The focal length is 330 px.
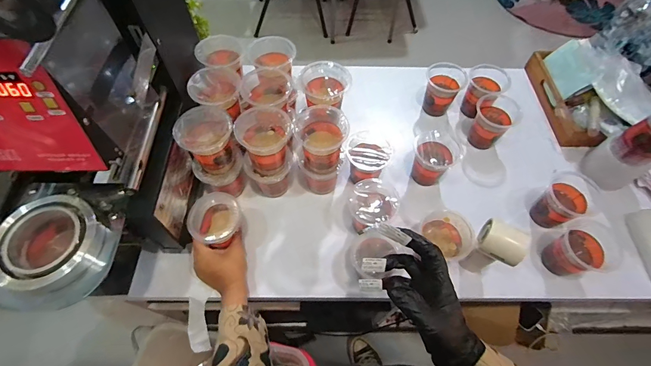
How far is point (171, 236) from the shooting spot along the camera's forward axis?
1.807 ft

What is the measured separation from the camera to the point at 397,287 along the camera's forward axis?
371 millimetres

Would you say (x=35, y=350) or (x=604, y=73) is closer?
(x=604, y=73)

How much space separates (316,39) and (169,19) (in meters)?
1.871

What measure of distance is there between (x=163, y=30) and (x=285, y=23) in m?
1.862

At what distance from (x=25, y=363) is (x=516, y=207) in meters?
2.141

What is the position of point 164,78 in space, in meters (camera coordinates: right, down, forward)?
(-0.253, -0.165, 0.527)

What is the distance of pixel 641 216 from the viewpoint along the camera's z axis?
0.657m

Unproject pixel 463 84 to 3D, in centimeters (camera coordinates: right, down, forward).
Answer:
(31.3, -22.3, 75.8)

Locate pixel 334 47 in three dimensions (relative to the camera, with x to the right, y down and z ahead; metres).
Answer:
(0.059, -0.923, 2.278)

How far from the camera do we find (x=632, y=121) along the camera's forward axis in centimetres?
70.3

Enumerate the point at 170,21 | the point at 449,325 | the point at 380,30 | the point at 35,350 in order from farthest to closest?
the point at 380,30 → the point at 35,350 → the point at 170,21 → the point at 449,325

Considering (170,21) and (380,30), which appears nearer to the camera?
(170,21)

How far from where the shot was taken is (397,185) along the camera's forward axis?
0.731m

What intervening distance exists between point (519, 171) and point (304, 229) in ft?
1.640

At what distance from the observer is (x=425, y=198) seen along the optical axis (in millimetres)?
698

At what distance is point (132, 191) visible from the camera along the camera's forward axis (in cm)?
46.2

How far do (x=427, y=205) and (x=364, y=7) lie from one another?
6.290ft

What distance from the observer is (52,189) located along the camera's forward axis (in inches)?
19.84

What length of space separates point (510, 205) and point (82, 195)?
0.782 m

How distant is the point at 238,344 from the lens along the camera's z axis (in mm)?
477

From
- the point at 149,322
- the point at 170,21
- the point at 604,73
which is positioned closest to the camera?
the point at 170,21

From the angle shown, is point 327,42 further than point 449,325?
Yes
